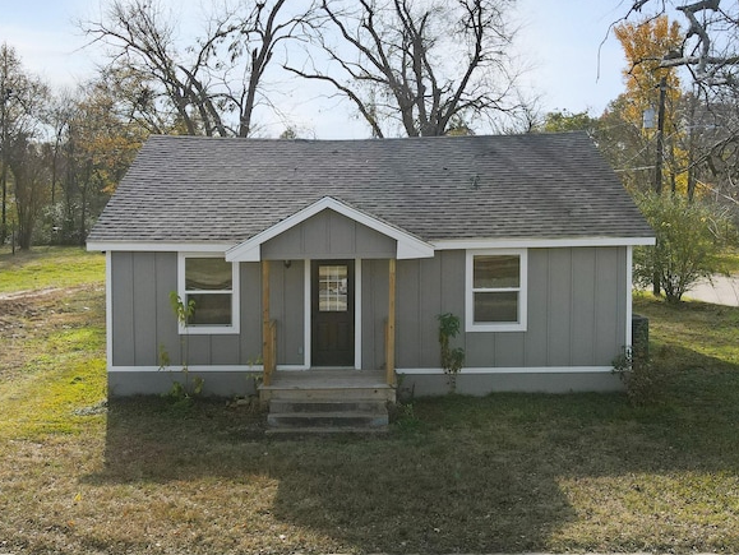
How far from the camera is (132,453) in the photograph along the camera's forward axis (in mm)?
8639

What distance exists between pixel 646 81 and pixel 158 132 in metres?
20.6

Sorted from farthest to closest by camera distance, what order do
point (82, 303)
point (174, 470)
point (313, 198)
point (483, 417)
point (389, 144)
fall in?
point (82, 303), point (389, 144), point (313, 198), point (483, 417), point (174, 470)

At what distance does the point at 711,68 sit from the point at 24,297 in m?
19.9

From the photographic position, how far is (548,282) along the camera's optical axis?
11.1 m

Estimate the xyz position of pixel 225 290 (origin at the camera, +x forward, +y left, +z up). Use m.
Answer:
(11.10, 2.39, -0.21)

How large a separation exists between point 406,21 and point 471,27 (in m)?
3.02

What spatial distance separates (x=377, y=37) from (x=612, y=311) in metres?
22.4

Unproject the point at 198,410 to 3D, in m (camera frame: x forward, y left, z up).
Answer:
(10.47, 2.66, -2.07)

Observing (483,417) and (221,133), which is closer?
(483,417)

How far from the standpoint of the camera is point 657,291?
21.3 m

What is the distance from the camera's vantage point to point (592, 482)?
7.60 metres

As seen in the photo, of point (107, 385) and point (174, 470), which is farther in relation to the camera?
point (107, 385)

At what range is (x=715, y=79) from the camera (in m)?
9.68

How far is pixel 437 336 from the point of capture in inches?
440

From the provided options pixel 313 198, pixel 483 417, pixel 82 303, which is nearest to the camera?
pixel 483 417

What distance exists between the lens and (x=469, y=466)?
810cm

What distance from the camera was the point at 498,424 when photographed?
385 inches

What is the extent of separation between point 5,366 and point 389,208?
8.33 metres

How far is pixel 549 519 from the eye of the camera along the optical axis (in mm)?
6652

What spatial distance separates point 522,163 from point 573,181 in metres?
1.18

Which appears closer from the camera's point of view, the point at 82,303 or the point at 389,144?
the point at 389,144

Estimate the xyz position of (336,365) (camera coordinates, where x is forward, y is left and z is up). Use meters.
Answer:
(11.30, 0.56, -1.48)
